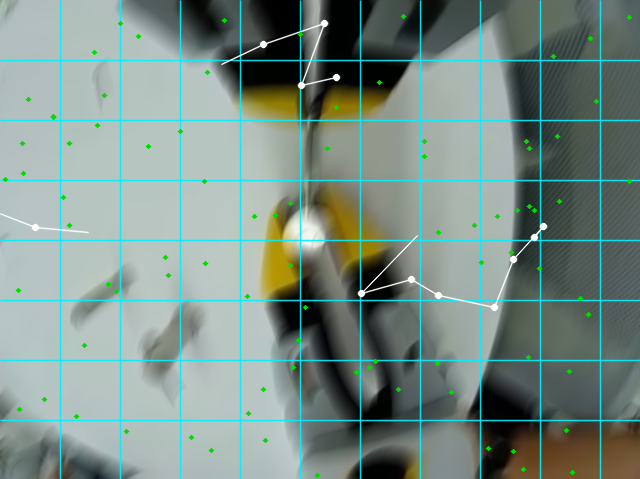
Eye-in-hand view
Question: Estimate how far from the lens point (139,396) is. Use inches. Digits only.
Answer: 9.0

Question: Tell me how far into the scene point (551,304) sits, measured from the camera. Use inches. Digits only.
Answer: 9.4

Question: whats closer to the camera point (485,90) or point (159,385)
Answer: point (485,90)

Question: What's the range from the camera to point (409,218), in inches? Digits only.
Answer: 7.3

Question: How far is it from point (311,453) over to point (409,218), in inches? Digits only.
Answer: 6.2

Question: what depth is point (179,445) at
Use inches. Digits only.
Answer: 9.9

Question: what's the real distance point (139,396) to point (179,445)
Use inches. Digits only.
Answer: 3.8

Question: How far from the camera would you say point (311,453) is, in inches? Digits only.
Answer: 3.5

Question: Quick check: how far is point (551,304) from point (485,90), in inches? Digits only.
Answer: 10.2

